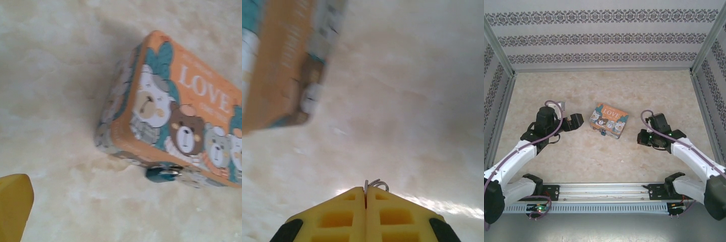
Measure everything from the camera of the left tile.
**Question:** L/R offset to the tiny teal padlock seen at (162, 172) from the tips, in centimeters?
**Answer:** Right 1.6 centimeters

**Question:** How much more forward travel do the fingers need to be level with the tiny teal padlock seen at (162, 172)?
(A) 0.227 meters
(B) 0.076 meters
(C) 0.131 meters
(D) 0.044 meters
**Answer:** C

